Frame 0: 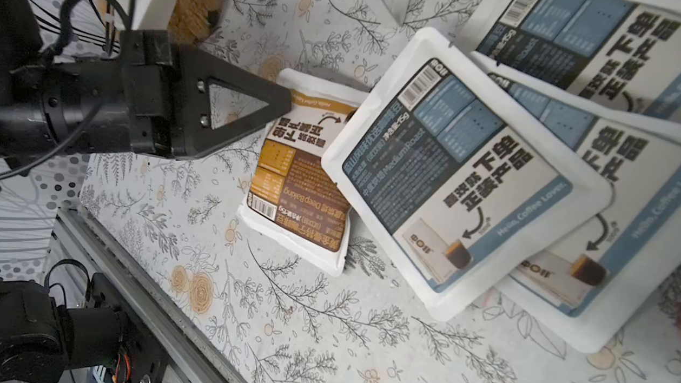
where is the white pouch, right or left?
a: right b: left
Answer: a
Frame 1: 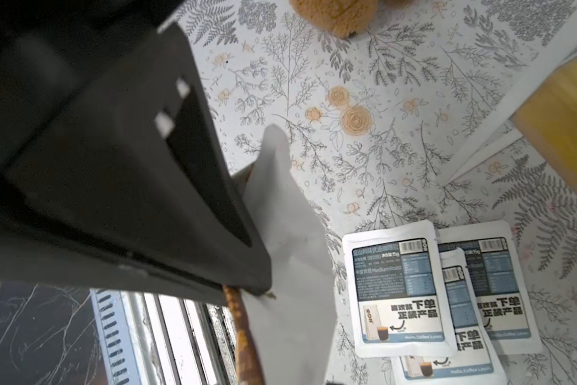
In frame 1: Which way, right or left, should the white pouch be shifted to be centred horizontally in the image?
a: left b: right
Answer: a
